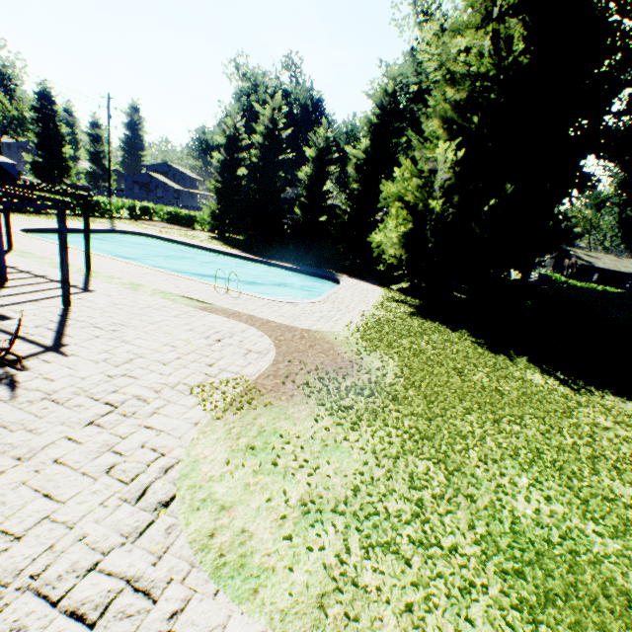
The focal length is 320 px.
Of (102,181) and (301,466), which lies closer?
(301,466)

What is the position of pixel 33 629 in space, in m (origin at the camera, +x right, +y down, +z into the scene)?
(-2.58, 2.86, 2.89)

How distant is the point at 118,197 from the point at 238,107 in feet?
134

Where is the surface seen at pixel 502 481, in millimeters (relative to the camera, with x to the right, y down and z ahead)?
(3461, 3075, 5875)

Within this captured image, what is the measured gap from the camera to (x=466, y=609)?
367 centimetres

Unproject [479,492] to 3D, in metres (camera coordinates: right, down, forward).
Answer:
(2.81, 3.04, 5.44)

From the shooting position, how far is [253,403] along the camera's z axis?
679 centimetres

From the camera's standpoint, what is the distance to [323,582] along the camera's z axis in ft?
12.2

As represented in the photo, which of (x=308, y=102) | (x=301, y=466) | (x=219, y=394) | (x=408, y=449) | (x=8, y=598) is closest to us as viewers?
(x=8, y=598)

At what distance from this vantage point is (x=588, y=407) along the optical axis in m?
9.62

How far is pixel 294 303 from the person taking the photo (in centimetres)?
1480

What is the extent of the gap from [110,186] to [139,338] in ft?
114

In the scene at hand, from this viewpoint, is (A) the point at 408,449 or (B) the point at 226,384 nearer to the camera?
(A) the point at 408,449

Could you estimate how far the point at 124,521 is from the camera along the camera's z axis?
3943mm

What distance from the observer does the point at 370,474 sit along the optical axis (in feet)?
17.5

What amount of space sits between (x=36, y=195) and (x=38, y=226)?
658 inches

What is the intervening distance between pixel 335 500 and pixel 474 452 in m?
3.48

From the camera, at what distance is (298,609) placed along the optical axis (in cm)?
340

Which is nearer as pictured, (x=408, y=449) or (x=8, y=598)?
(x=8, y=598)

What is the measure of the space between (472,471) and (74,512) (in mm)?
6269

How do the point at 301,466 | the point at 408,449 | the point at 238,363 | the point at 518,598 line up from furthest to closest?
1. the point at 238,363
2. the point at 408,449
3. the point at 301,466
4. the point at 518,598

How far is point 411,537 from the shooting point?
4363 mm

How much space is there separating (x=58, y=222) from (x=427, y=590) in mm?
11743
